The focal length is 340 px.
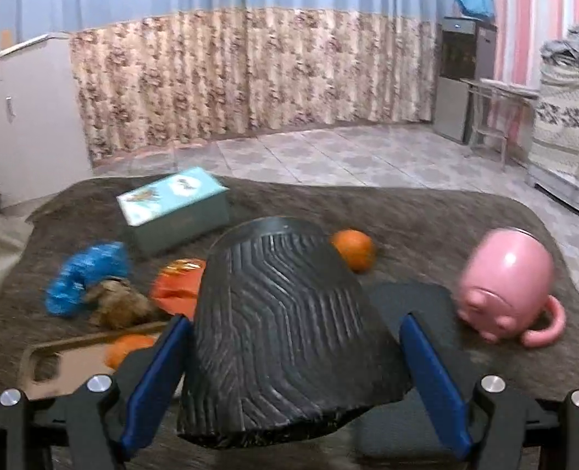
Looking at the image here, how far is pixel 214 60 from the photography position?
2002mm

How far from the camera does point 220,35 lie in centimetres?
191.9

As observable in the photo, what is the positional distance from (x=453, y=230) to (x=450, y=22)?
264.3cm

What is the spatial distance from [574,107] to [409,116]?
60.88 inches

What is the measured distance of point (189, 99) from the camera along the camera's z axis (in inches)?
82.45

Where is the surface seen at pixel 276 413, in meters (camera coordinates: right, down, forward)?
(-0.003, 0.044, 0.075)

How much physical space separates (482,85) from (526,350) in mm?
2426

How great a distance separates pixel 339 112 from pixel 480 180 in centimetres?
124.2

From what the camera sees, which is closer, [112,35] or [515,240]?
[515,240]

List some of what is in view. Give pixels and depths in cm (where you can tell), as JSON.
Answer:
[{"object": "black ribbed bin", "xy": [285, 331], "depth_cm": 9.3}, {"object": "orange", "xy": [126, 348]}]

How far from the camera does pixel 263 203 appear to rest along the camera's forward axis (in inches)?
15.71

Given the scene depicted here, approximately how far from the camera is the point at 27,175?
1396mm

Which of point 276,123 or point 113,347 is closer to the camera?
point 113,347

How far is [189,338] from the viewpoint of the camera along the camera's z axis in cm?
10.2

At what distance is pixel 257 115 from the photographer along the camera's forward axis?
2320 millimetres

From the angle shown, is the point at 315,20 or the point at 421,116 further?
the point at 421,116

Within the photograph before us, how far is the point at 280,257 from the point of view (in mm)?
115

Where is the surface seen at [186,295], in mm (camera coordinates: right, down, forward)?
(-79, 47, 250)
